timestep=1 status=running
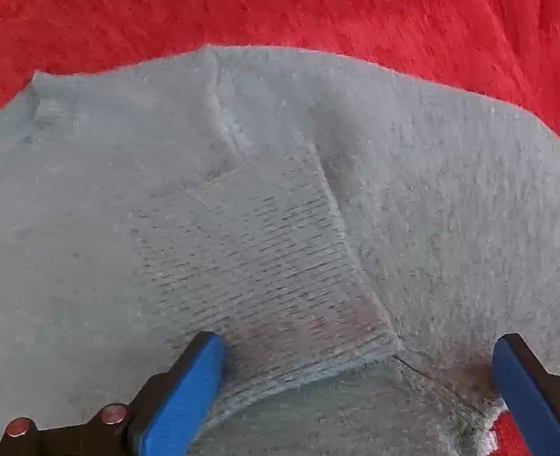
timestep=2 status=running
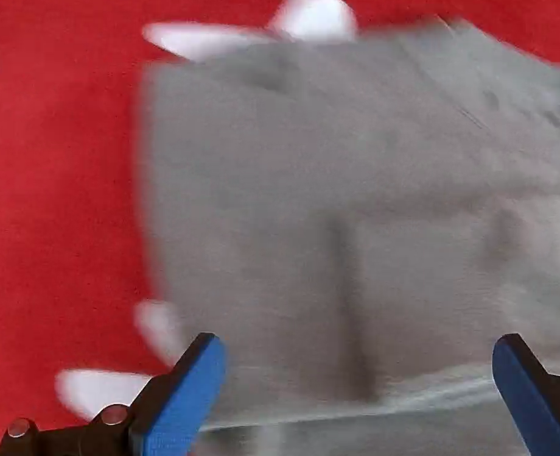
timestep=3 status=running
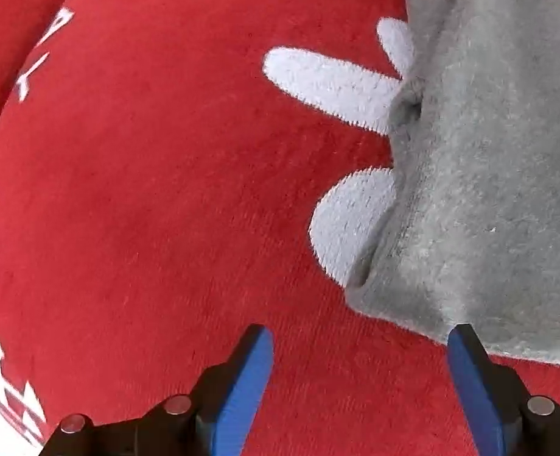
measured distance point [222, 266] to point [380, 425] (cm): 9
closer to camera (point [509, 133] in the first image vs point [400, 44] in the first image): point [509, 133] in the first image
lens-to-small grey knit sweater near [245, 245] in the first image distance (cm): 14
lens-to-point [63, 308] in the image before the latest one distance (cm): 14
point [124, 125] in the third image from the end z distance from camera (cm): 18
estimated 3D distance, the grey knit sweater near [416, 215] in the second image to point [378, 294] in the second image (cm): 4
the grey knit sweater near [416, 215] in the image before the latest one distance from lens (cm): 17
